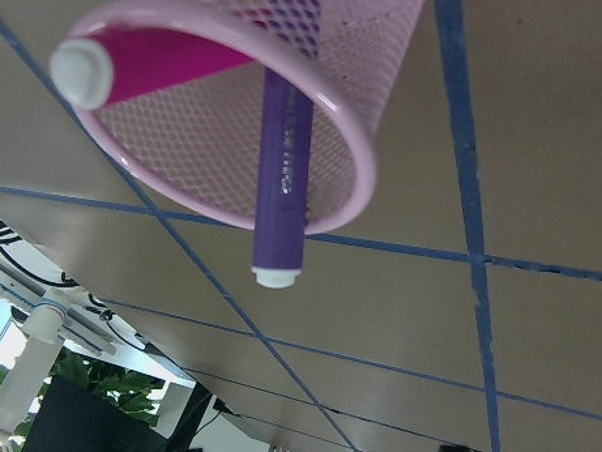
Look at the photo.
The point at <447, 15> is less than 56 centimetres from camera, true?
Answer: Yep.
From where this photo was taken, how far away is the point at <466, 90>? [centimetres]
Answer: About 25.6 centimetres.
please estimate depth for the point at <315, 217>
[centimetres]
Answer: That's 18.8 centimetres.
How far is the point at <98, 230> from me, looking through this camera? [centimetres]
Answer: The point at <98, 230> sits about 54.3 centimetres away.
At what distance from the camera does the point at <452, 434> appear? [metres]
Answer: 0.718 metres or so.
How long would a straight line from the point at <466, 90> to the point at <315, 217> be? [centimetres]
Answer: About 10.7 centimetres apart.
